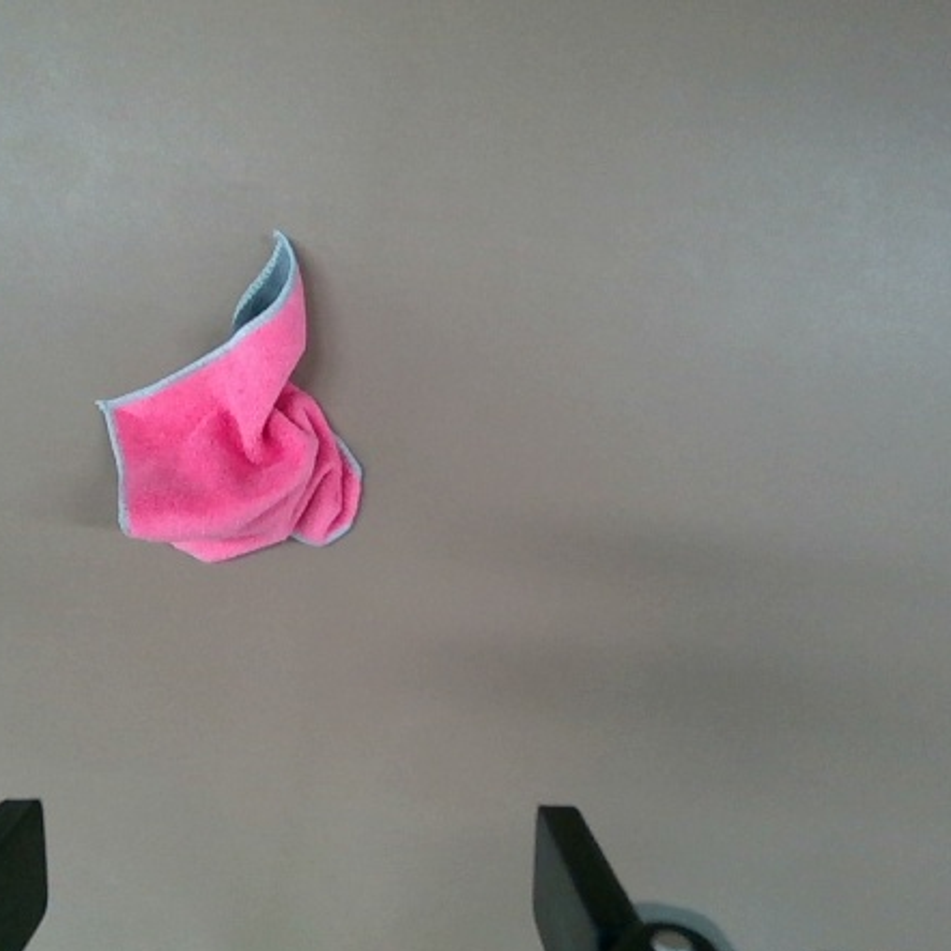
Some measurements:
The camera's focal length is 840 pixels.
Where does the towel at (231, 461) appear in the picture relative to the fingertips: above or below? above
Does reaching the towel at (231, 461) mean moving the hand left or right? left
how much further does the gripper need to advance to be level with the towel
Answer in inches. 14
